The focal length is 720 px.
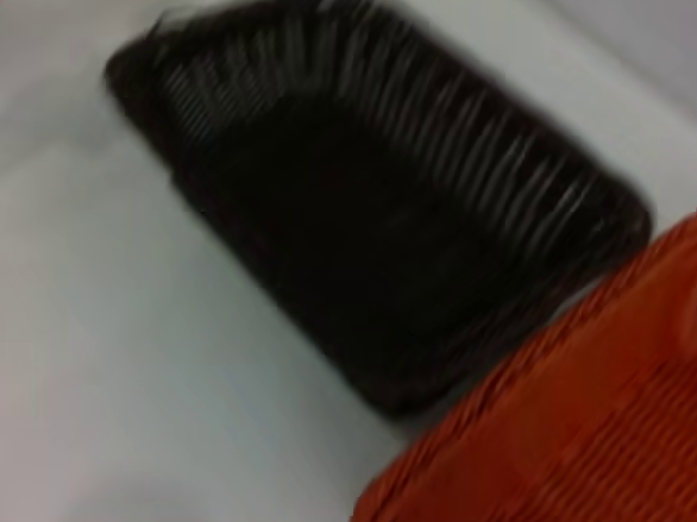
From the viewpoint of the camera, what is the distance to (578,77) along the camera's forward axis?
597 mm

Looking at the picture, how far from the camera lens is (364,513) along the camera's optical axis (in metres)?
0.291

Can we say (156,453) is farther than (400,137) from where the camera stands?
No

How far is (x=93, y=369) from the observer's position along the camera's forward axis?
42.1cm

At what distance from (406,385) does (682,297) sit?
7.20 inches

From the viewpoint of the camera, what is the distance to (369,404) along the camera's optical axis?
1.333 ft

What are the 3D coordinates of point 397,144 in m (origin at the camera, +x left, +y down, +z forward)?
(-0.036, -0.085, 0.523)

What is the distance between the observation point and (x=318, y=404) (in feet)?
1.344

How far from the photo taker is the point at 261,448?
0.393m

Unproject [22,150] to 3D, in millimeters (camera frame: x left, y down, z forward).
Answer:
(235, -80, 529)

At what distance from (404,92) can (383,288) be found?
150 mm

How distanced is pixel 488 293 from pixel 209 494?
20.6 cm

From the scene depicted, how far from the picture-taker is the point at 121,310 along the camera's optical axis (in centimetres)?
44.5

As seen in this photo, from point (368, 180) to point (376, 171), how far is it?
10 mm

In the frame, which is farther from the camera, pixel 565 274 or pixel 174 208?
pixel 174 208

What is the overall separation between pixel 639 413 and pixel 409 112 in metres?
0.251

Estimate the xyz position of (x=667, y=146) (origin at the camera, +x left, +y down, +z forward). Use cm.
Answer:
(-24.3, -8.7, 54.9)

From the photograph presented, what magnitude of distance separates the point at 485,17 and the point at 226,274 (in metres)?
0.352

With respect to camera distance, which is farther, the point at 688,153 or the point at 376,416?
the point at 688,153

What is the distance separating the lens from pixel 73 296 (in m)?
0.451

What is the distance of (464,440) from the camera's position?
314mm
